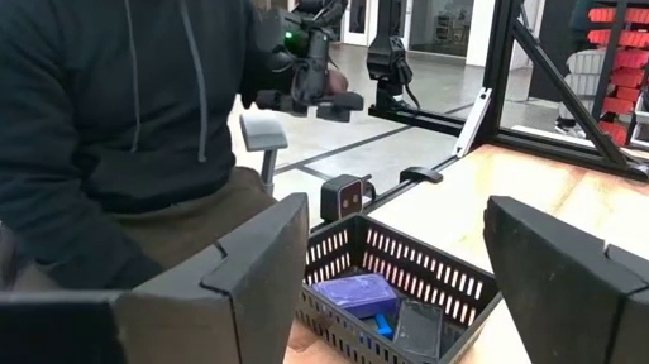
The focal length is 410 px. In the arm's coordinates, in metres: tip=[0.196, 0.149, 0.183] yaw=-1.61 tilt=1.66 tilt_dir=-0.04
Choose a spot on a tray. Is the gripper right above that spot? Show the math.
Tray: pixel (354, 248)
Spot straight below the gripper: below the picture
Offset right in the picture: about -0.002 m
Offset up in the picture: about 0.246 m
Picture right, in the arm's axes = (cos(yaw), sin(yaw)) = (cos(-1.61), sin(-1.61)) = (-0.039, -0.999)
Picture up, in the arm's axes = (-sin(yaw), cos(yaw)) = (0.999, -0.039)
Move = offset right * picture right + offset up * picture up = -0.002 * (-0.039, -0.999) + 0.246 * (0.999, -0.039) = (0.246, -0.008) m
New position = tip + move = (0.196, 0.149) + (0.246, -0.008) = (0.442, 0.141) m
Distance to move = sqrt(0.246^2 + (-0.008)^2) = 0.246 m
Lined up (within 0.02 m)? 0.246 >= 0.02, so no
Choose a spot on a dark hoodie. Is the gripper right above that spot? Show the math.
Dark hoodie: pixel (118, 58)
Spot straight below the gripper: below the picture
Offset right in the picture: about -0.260 m
Offset up in the picture: about 0.339 m
Picture right, in the arm's axes = (cos(yaw), sin(yaw)) = (cos(-1.61), sin(-1.61)) = (-0.039, -0.999)
Picture up, in the arm's axes = (-sin(yaw), cos(yaw)) = (0.999, -0.039)
Move = offset right * picture right + offset up * picture up = -0.260 * (-0.039, -0.999) + 0.339 * (0.999, -0.039) = (0.349, 0.247) m
New position = tip + move = (0.196, 0.149) + (0.349, 0.247) = (0.545, 0.396) m
Distance to move = sqrt(0.349^2 + 0.247^2) = 0.428 m
Lined up (within 0.02 m)? 0.428 >= 0.02, so no
